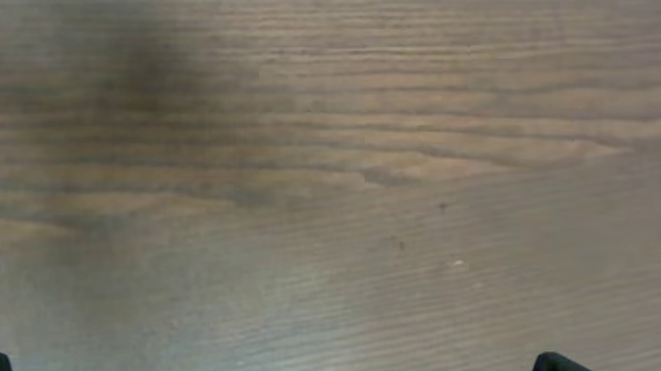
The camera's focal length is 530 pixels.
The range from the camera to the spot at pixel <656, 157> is 409 mm.
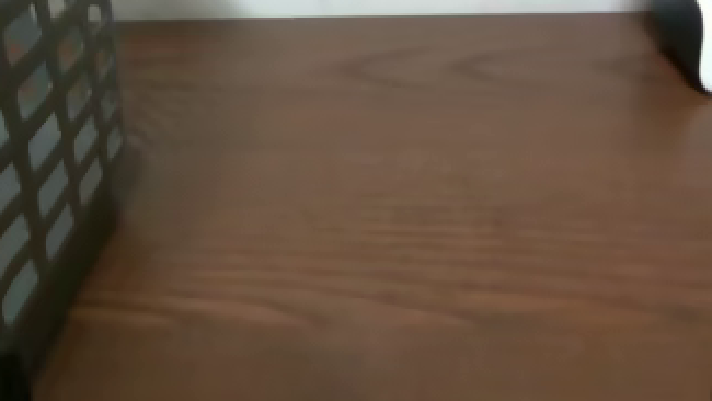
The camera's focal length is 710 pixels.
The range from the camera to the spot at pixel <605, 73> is 507 mm.
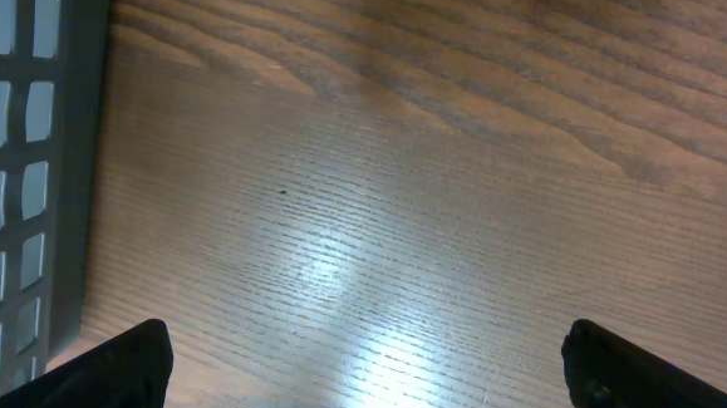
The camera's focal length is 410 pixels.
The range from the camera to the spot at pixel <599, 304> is 222 mm.
